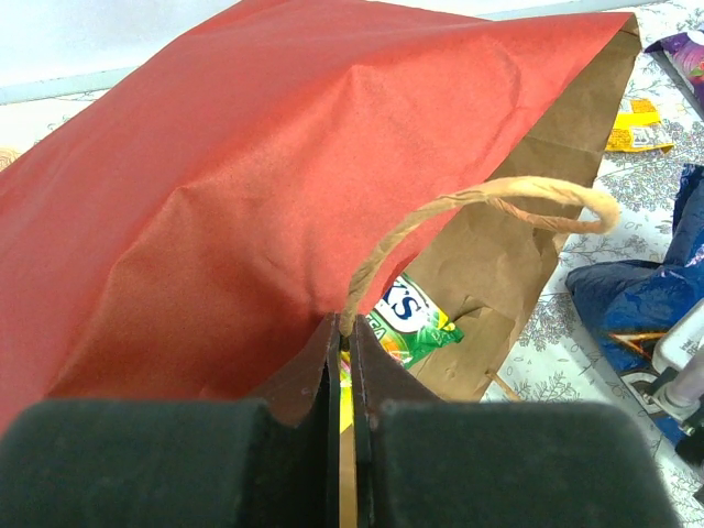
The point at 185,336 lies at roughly 13.2 cm from the camera.
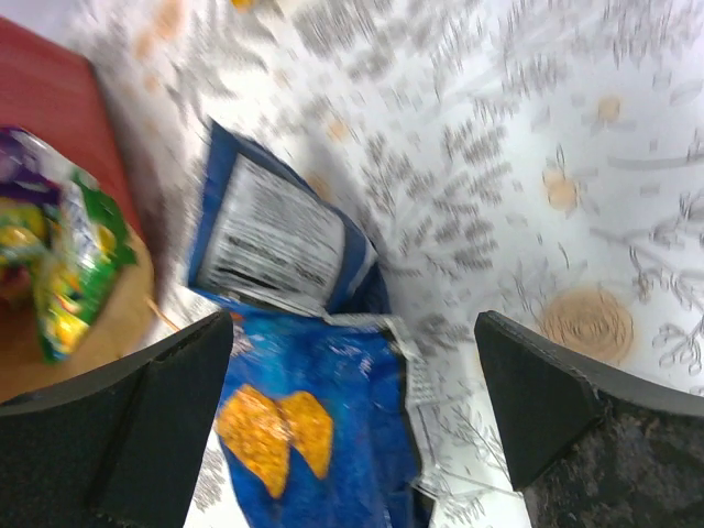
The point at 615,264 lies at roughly 19.5 cm from the camera.
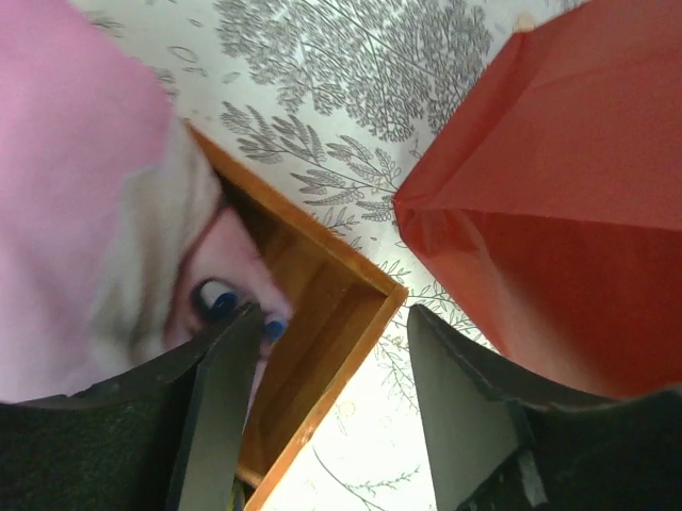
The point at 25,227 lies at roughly 8.7 cm from the camera.
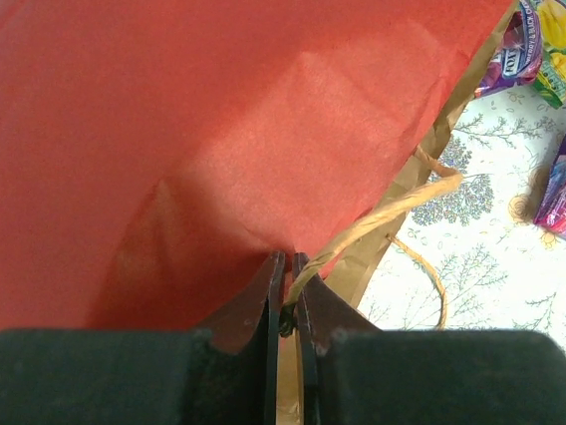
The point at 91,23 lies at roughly 15.8 cm from the camera.
